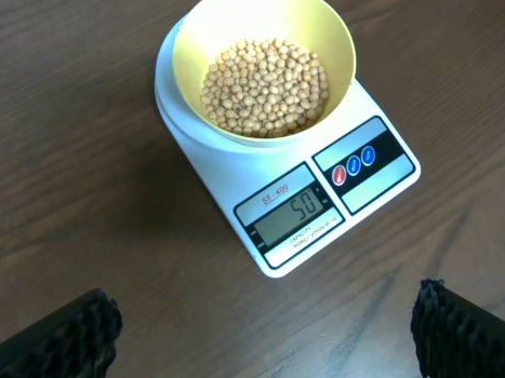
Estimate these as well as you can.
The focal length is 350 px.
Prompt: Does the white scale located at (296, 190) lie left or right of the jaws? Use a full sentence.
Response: To center on the white scale located at (296, 190), the arm must translate right.

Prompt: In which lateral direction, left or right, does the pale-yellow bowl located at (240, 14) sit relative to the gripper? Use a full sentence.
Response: In the photo, the pale-yellow bowl located at (240, 14) is found to the left of the gripper.

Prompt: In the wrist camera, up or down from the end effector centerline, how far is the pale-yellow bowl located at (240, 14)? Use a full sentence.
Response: In the end effector frame, the vertical misalignment between the approach axis and the pale-yellow bowl located at (240, 14) is 71mm up.

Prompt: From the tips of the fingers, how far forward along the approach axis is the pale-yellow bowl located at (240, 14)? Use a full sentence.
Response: The along-axis distance from the fingertips to the pale-yellow bowl located at (240, 14) works out to 218mm.

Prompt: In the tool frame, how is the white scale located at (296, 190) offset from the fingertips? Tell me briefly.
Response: It's 23mm right, 51mm down and 169mm forward in the gripper's frame.

